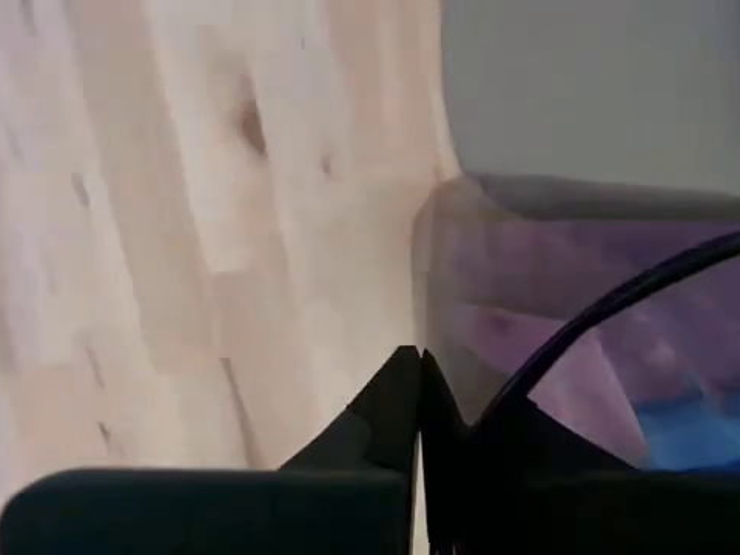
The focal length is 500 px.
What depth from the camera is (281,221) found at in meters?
0.27

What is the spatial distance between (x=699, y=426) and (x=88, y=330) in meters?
0.35

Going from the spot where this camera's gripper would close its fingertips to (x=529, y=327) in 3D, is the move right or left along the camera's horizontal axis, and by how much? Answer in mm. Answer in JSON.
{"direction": "right", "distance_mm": 76}

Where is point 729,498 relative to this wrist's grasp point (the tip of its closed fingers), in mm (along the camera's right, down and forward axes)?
(12, -5, -75)

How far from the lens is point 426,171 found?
0.26 metres

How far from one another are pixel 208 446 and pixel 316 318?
0.326 ft

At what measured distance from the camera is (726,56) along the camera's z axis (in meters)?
0.25

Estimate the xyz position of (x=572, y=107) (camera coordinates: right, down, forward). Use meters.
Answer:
(0.105, -0.088, 0.254)

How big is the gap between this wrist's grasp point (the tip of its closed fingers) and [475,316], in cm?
17.2

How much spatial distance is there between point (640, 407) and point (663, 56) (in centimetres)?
18.9

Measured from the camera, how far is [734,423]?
0.27 metres

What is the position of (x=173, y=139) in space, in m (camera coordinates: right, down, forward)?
(-0.103, -0.073, 0.265)

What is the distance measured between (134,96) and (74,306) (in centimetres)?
11.9

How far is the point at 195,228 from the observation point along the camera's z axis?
27.2cm

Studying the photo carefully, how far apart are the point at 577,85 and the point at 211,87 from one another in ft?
0.62

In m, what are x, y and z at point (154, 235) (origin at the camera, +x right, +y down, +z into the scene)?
(-0.116, -0.023, 0.273)

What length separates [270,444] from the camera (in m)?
0.29

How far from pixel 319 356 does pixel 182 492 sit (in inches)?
9.72

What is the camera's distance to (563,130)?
0.26 m

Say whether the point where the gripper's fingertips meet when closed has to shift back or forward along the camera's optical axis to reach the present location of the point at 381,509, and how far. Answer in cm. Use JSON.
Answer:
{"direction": "back", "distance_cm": 7.5}

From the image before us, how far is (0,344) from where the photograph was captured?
11.19 inches

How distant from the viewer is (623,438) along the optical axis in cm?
27.7
